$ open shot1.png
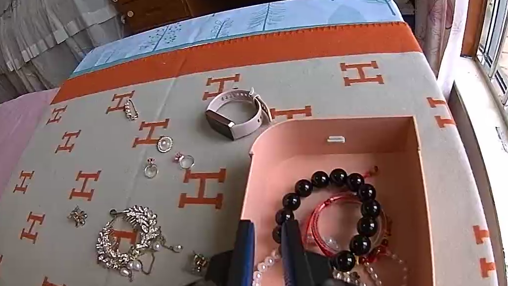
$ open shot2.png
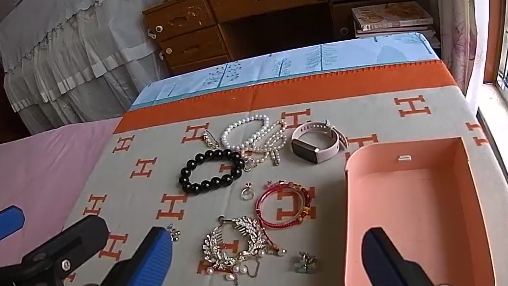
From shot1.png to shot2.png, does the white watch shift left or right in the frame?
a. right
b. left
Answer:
a
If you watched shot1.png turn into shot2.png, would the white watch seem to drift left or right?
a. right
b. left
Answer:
a
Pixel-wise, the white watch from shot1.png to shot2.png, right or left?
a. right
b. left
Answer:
a
